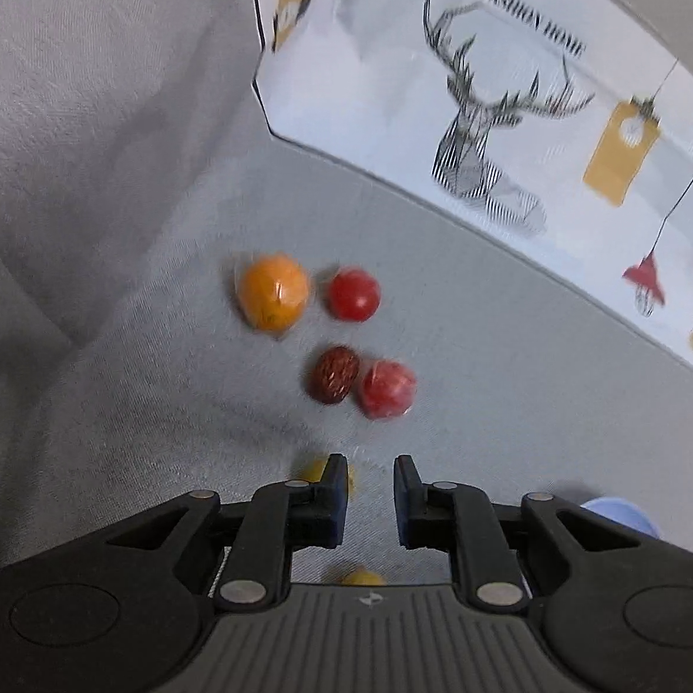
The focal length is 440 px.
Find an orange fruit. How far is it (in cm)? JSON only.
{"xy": [274, 288], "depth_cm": 20.9}
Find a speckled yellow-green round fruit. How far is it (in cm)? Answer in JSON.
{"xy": [362, 574], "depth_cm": 19.9}
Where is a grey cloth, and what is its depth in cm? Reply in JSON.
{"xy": [101, 161], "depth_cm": 13.1}
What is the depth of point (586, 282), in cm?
38.0
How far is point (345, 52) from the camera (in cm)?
32.3
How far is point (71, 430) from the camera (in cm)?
16.7
